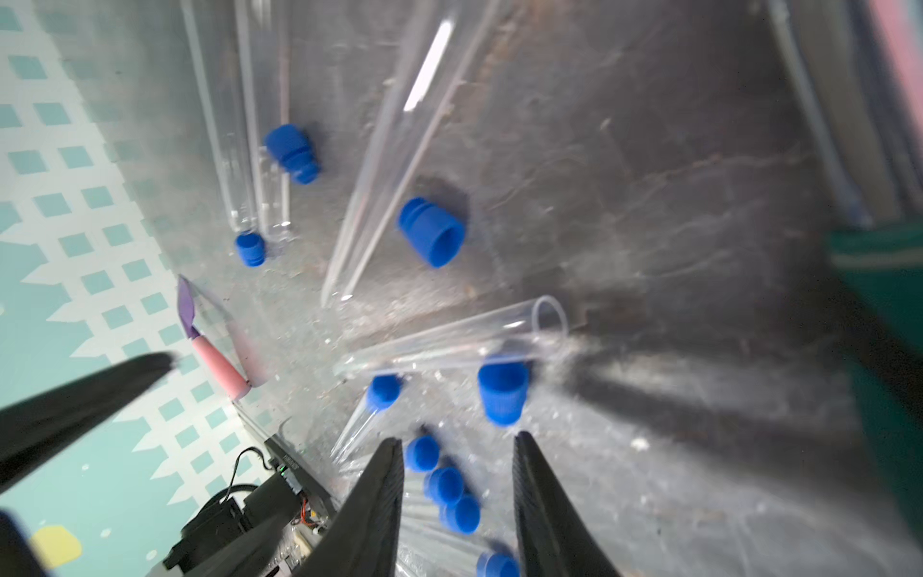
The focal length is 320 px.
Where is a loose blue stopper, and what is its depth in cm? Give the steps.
Pixel: (501, 392)
Endpoints: (502, 363), (506, 426)
Apparent span = √((506 - 502)² + (426 - 363)²) = 63 px
Real span ≈ 2.1 cm
Distance from the camera = focal length · real span / apparent span = 320 · 2.1 / 63 = 10.7 cm
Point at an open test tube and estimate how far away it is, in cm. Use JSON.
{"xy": [449, 344], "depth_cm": 13.3}
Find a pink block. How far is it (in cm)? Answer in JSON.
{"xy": [214, 359], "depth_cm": 45.4}
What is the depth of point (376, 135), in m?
0.115
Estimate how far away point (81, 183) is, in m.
0.521
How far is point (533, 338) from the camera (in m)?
0.104
